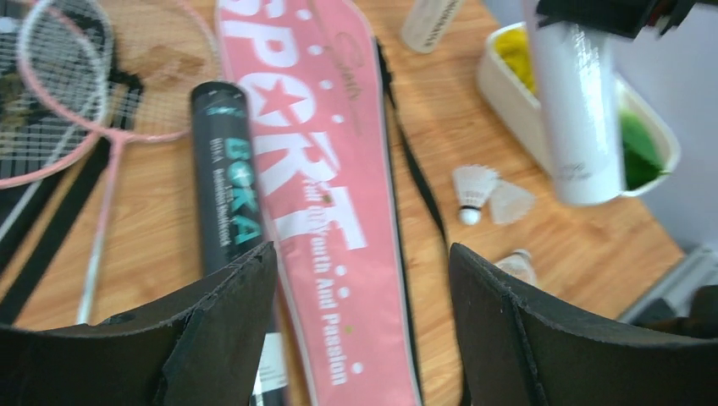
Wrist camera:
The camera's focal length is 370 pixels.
| closest to fingertips between the black strap at (415, 168) and the white tube at (571, 55) | white tube |
| the shuttlecock at (474, 177) offset from the fingertips along pointing direction (centimeters) | 26.4 |
| the shuttlecock at (474, 177) lateral offset from jaws (centimeters; count right as positive) | +14.8 |
